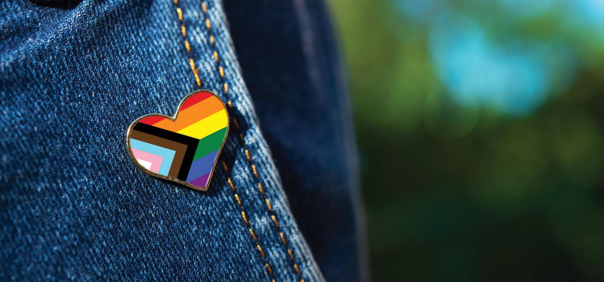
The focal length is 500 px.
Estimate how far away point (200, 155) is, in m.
0.117
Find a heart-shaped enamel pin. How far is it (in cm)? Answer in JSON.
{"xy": [182, 141], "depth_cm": 11.6}
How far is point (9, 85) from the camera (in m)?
0.103
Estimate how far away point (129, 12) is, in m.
0.119
